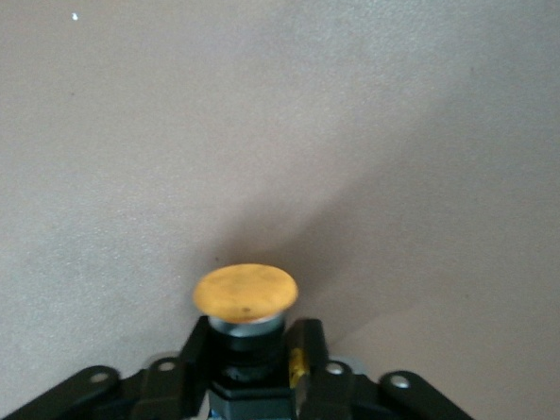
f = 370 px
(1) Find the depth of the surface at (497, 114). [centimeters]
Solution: around 14.5 cm
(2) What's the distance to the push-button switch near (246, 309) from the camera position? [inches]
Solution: around 4.9 in
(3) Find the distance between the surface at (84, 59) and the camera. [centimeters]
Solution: around 14.3 cm
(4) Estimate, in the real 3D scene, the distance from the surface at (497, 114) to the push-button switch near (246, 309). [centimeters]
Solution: around 12.4 cm
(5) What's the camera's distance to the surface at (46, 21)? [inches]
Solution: around 5.5 in
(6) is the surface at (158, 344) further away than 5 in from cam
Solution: yes
